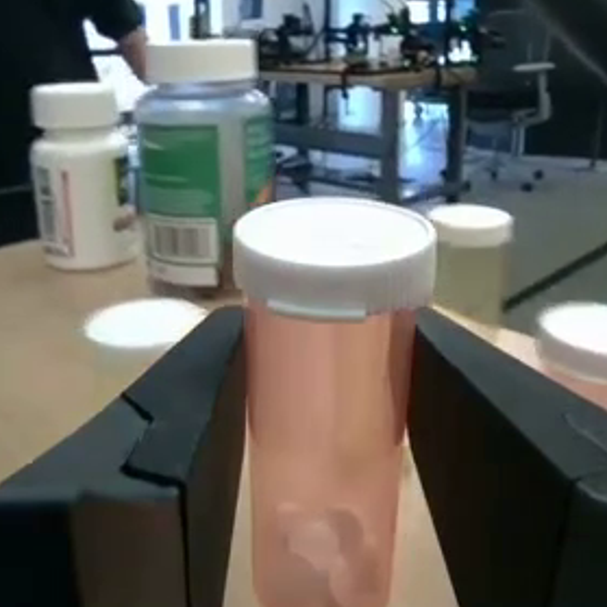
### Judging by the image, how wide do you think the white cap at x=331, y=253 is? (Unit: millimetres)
That'd be about 26 mm.

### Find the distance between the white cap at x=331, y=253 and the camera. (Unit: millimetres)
Roughly 90 mm from the viewpoint.

